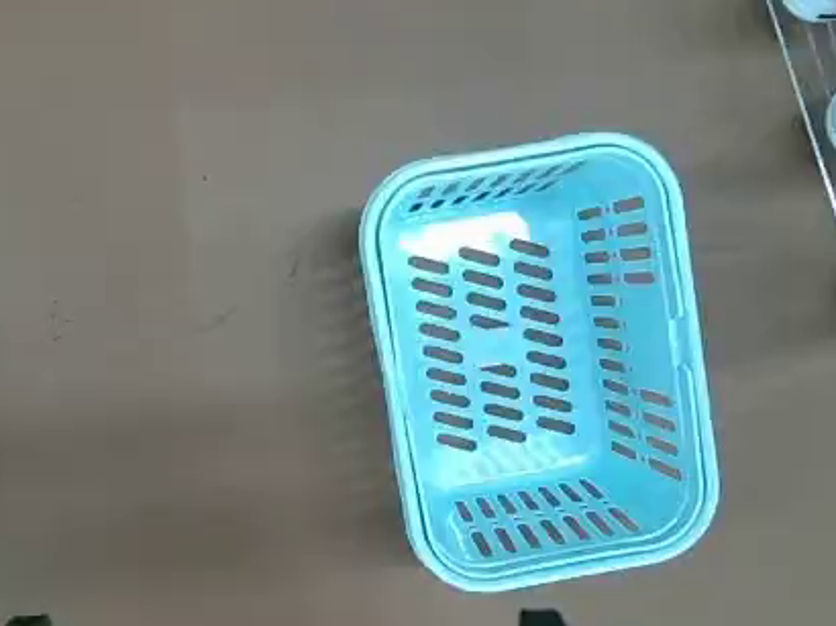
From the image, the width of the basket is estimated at 20.0 centimetres.
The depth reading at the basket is 63.9 centimetres.
